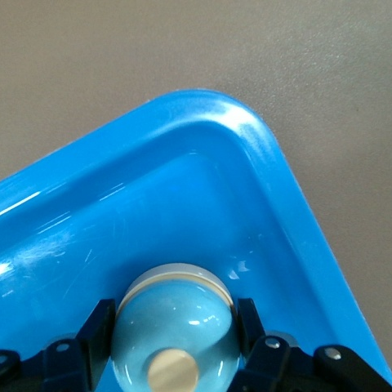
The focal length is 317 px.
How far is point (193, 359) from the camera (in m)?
0.122
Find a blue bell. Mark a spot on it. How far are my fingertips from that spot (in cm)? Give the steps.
Where the fingertips would meet: at (175, 312), depth ≈ 16.4 cm
Blue bell: at (170, 326), depth ≈ 12.6 cm
Ahead = object depth − fingertip depth = 12.6 − 16.4 = -3.8 cm
Right of the fingertips ≈ 0.0 cm
Down from the fingertips ≈ -0.8 cm
Straight-line distance = √(ahead² + right² + down²) = √((-3.8)² + 0.0² + (-0.8)²) = 3.9 cm
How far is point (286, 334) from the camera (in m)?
0.162
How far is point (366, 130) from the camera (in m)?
0.161
